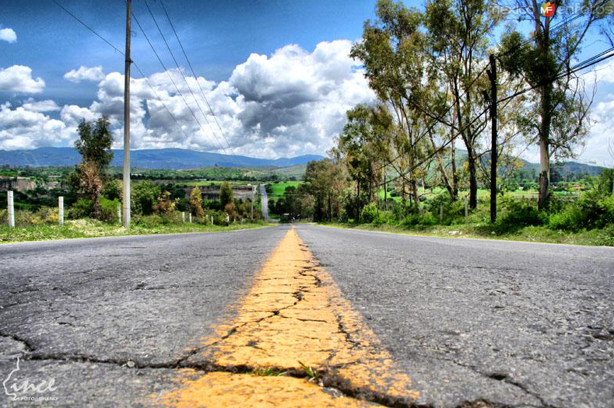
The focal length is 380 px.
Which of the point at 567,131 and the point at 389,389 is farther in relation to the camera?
the point at 567,131

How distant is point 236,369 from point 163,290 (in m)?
1.73

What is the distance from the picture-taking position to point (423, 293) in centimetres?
267

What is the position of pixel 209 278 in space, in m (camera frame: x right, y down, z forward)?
(-0.86, 0.66, 3.39)

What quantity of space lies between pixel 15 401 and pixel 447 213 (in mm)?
23821

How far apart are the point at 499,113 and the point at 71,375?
27138 mm

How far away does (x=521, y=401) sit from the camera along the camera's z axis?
1088 millimetres

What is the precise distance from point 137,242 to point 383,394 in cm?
881

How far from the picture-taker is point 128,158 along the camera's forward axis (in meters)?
18.8

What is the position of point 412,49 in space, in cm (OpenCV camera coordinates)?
(650, -957, 2378)

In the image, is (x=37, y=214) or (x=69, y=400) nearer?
(x=69, y=400)

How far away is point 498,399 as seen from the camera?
1.10 meters

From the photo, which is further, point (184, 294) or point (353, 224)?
point (353, 224)

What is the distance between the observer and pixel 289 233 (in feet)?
60.3

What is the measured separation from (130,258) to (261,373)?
4.38 m

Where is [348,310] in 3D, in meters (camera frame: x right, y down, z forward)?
(0.23, 0.60, 2.16)

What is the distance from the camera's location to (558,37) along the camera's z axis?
56.1 ft

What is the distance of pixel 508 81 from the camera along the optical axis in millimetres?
20227

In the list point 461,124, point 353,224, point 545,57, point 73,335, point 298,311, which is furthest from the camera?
point 353,224

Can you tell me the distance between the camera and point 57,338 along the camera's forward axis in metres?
1.62

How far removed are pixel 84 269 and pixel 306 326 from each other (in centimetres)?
307

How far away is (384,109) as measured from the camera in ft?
113

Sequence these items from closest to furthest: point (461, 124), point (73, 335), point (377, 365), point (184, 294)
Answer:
point (377, 365) → point (73, 335) → point (184, 294) → point (461, 124)
